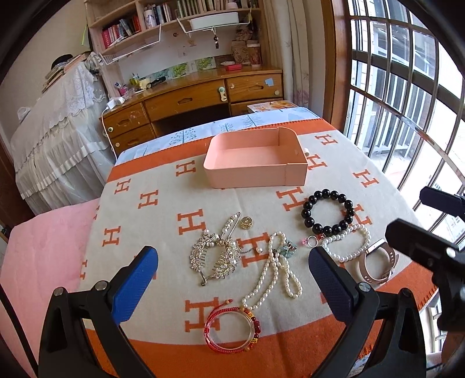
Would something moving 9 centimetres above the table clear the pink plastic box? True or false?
true

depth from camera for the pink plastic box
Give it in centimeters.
36.2 centimetres

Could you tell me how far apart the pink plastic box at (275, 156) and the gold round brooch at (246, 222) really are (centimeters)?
17.2 centimetres

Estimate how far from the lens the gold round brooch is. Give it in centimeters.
26.4 centimetres

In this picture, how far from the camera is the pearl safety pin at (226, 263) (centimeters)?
22.9 centimetres

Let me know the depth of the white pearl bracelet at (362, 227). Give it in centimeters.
21.9 centimetres

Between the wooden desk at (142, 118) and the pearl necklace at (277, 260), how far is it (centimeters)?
109.1 centimetres

